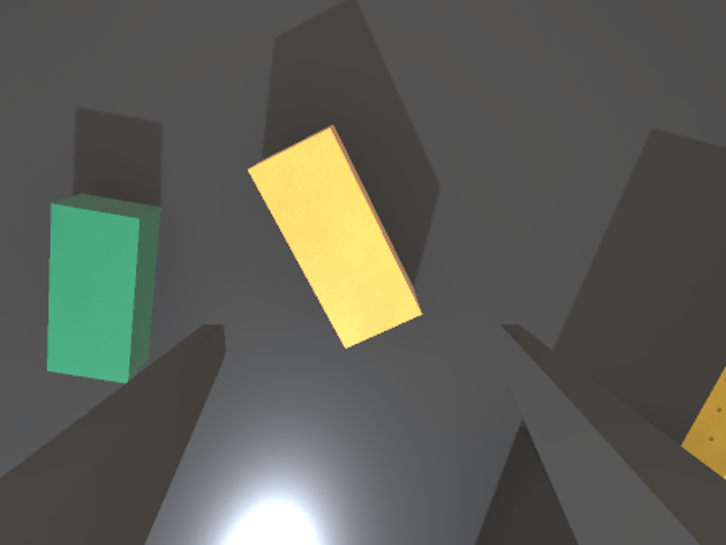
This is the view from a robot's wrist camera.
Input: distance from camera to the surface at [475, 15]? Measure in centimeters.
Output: 18.6 centimeters
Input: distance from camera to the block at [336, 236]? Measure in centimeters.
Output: 18.4 centimeters
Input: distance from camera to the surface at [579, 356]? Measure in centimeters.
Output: 23.4 centimeters
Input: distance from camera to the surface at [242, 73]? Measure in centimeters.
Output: 19.1 centimeters
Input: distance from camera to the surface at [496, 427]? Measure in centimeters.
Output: 24.6 centimeters
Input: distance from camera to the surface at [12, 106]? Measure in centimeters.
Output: 19.4 centimeters
